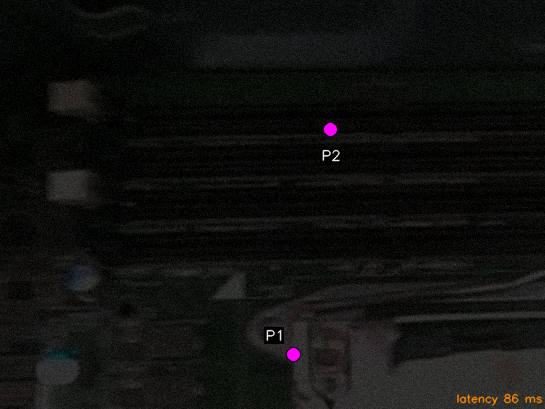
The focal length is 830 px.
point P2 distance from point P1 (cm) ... 5.3
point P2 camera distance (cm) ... 19.7
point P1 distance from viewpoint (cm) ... 18.2
